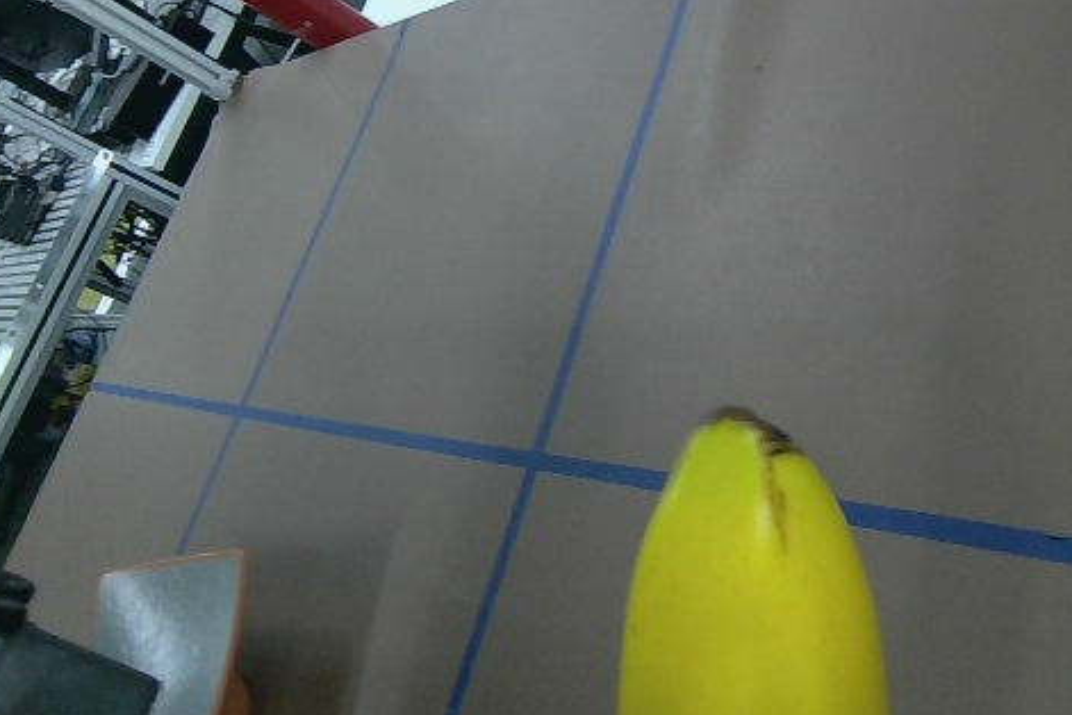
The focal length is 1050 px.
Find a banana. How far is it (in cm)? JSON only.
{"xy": [749, 695], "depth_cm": 13.7}
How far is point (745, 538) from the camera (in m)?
0.147
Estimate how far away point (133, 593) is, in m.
0.734
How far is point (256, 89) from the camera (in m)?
1.236
